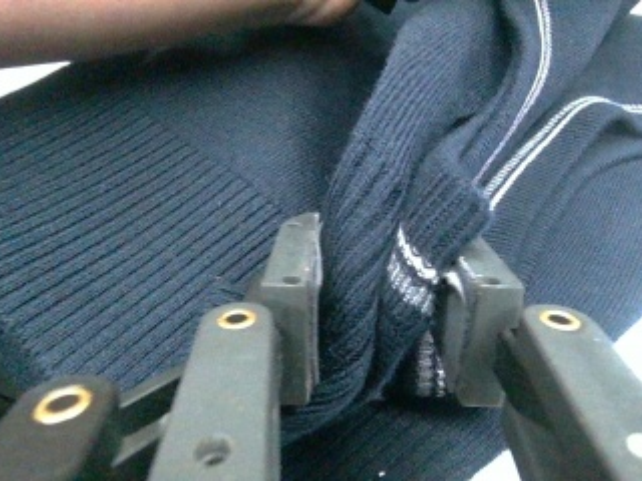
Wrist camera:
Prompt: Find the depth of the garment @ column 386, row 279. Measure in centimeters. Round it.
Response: Approximately 10 cm

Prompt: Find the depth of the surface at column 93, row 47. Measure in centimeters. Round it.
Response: Approximately 16 cm

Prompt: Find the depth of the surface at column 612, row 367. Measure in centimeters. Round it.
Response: Approximately 6 cm

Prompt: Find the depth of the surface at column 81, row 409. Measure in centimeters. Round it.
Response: Approximately 6 cm

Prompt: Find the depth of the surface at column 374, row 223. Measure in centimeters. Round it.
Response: Approximately 10 cm

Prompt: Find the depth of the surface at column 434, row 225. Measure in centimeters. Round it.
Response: Approximately 10 cm

